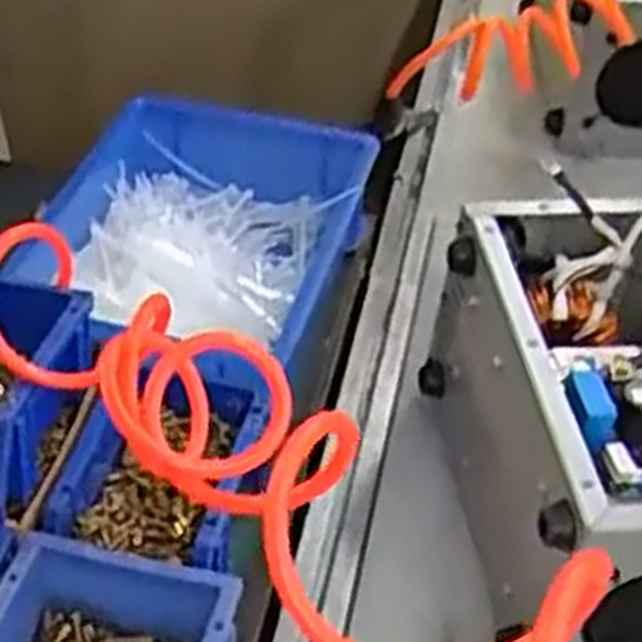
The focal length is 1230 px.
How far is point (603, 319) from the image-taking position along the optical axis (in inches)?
31.06

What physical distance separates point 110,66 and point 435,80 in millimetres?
704

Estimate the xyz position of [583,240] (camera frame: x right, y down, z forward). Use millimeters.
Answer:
(165, -50, 804)

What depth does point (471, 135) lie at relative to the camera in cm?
117.4

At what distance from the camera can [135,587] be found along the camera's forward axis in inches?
25.50

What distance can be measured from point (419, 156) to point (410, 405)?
333 mm

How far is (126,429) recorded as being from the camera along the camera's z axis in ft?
1.785

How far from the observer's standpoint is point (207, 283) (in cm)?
91.5

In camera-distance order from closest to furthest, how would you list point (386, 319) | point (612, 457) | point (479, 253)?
point (612, 457)
point (479, 253)
point (386, 319)

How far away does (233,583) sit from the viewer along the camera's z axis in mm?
636

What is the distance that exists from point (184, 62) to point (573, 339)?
1.141m

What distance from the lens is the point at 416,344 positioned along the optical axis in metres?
0.934

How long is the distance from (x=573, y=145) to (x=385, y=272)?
265 millimetres

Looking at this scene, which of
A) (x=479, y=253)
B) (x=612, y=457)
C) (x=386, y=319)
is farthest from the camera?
(x=386, y=319)

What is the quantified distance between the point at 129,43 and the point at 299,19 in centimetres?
24.1

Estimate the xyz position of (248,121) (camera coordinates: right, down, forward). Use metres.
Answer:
(-0.059, -0.161, 1.013)

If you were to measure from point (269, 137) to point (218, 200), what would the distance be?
0.069 m

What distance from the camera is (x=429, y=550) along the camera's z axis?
32.31 inches

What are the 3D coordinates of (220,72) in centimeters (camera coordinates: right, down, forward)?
(-14.7, -35.8, 180.7)

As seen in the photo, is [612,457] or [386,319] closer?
[612,457]

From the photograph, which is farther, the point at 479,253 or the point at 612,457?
the point at 479,253

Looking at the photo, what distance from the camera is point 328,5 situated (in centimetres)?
175.0

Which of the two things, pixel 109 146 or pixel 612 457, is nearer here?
pixel 612 457
